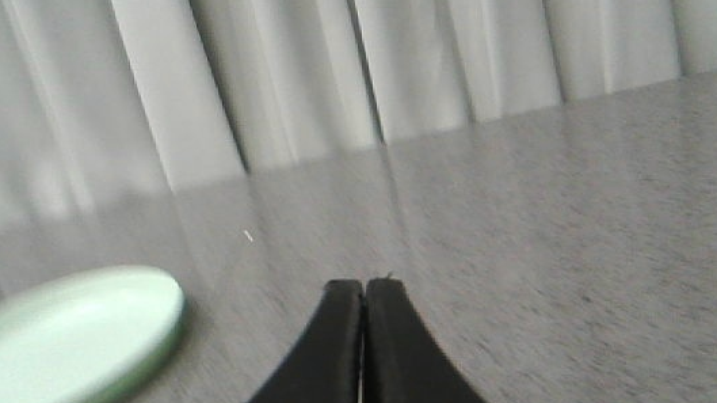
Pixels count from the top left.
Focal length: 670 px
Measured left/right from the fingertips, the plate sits 215 millimetres left.
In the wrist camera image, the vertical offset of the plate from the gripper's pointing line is 226 millimetres down.
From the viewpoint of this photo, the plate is 473 millimetres away.
